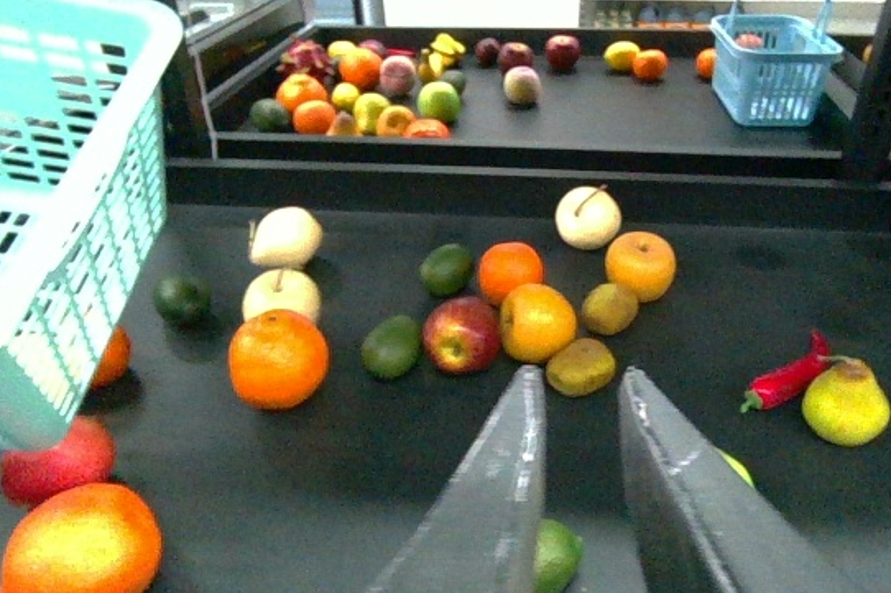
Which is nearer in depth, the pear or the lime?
The lime
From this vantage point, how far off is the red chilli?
661 millimeters
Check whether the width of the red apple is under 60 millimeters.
No
